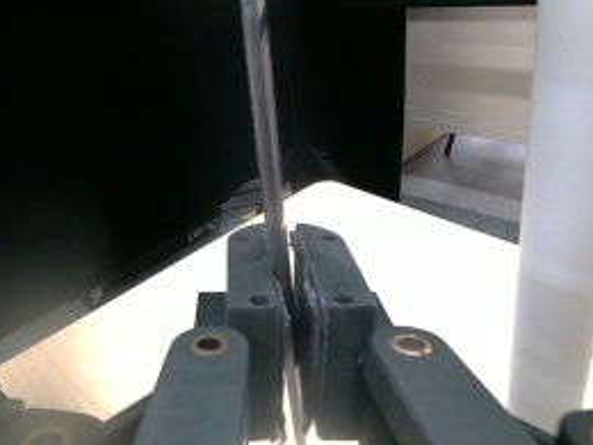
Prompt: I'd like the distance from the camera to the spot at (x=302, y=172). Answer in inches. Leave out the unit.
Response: 61.9

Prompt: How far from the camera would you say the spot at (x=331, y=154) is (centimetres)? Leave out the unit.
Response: 154.4

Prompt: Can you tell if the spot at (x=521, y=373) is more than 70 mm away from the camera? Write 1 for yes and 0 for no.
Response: 1

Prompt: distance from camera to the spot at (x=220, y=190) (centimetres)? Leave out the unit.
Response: 152.9

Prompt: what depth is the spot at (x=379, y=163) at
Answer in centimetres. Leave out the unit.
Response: 141.9

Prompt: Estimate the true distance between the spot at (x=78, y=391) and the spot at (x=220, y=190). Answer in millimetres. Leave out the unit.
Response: 1162

